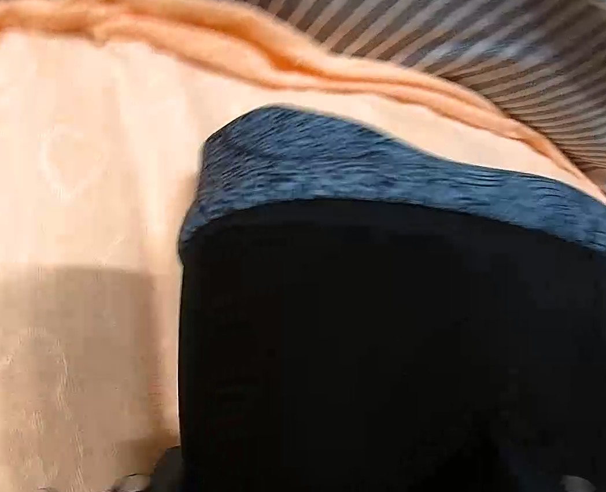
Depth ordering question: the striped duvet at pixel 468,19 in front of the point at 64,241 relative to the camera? No.
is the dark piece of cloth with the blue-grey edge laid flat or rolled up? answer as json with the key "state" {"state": "laid flat"}
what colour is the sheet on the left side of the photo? the sheet is a light peachy orange.
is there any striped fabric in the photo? yes, there's some striped fabric in the top right.
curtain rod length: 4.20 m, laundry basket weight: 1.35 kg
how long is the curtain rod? the curtain rod is 4.20 m long.
